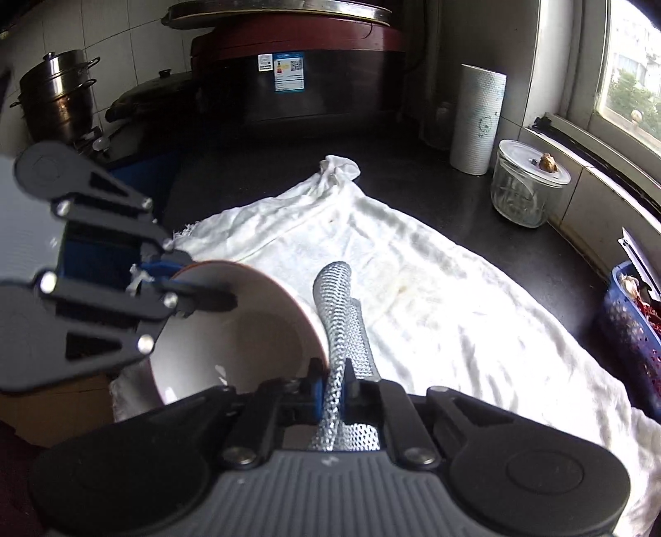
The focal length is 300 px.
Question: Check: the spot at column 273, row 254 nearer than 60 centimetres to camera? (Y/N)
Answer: Y

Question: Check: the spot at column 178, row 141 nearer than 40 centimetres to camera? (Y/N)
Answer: N

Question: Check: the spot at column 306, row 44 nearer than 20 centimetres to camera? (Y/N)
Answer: N

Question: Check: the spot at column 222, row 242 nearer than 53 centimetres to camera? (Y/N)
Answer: Y

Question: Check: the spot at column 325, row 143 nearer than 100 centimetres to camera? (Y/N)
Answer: Y

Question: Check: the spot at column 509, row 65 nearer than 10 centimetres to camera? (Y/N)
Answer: N

